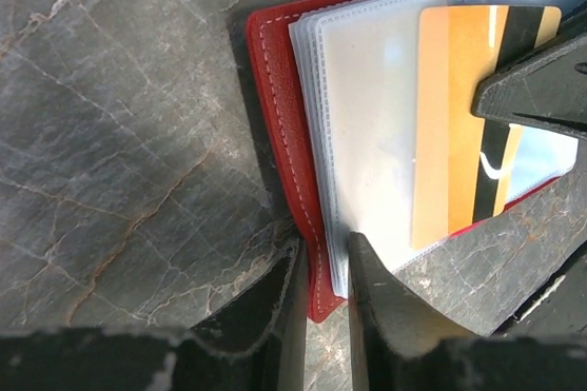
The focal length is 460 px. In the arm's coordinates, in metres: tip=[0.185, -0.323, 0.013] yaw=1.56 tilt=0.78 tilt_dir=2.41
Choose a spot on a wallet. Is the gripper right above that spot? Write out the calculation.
Wallet: at (268, 22)
Spot straight below the gripper: (326, 243)
Error right in the picture: about -0.017 m
Error up in the picture: about 0.068 m
Picture right, in the arm's axes = (cos(yaw), sin(yaw)) = (cos(1.56), sin(1.56)) = (0.011, 1.000)
Picture up, in the arm's axes = (-sin(yaw), cos(yaw)) = (-1.000, 0.011)
Move = error right * picture right + error up * picture up = -0.017 * (0.011, 1.000) + 0.068 * (-1.000, 0.011) = (-0.068, -0.016) m
Goal = tip + move = (0.185, -0.323) + (-0.068, -0.016) = (0.117, -0.339) m
Length of the move = sqrt((-0.068)^2 + (-0.016)^2) = 0.070 m
Lined up (within 0.02 m)? 0.070 >= 0.02, so no
